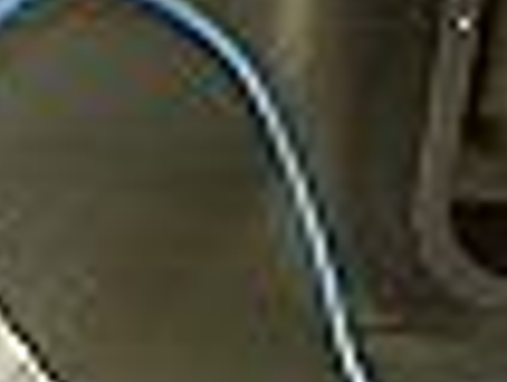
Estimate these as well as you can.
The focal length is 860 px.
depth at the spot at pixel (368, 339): 26 centimeters
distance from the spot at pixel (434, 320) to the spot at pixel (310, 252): 5 centimeters
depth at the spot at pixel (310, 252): 25 centimeters
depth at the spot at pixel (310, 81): 24 centimeters
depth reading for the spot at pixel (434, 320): 27 centimeters
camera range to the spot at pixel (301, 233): 25 centimeters
